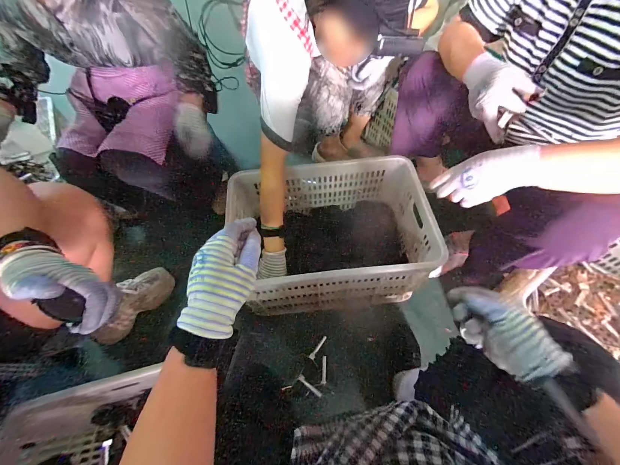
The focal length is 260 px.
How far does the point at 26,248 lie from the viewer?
14.37 inches

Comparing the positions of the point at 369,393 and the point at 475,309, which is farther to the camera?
the point at 369,393

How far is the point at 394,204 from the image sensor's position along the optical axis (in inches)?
35.77

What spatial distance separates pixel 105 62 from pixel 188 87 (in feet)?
0.73

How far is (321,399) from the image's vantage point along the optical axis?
2.352 feet

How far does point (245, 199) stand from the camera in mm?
800

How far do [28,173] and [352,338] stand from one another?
4.421ft

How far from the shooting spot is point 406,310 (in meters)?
0.87

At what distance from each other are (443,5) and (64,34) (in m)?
1.51

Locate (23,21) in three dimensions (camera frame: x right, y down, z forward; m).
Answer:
(-0.703, -0.519, 0.650)

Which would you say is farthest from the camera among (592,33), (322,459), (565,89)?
(565,89)

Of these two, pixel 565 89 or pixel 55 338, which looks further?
pixel 55 338

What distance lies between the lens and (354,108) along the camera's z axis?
3.345 ft

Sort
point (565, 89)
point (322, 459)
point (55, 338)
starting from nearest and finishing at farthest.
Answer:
1. point (322, 459)
2. point (565, 89)
3. point (55, 338)

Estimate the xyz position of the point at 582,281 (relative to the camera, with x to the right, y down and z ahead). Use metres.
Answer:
(0.858, 0.155, 0.833)

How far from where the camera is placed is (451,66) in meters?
0.68

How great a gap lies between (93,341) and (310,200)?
77.5 cm

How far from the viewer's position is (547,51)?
59.3 cm

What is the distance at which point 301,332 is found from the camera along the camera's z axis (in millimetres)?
793

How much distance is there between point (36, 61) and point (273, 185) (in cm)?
81.8

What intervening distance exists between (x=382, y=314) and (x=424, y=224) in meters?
0.30

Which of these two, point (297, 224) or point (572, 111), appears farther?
point (297, 224)

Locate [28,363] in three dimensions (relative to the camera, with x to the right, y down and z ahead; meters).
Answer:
(-0.649, 0.302, 0.612)
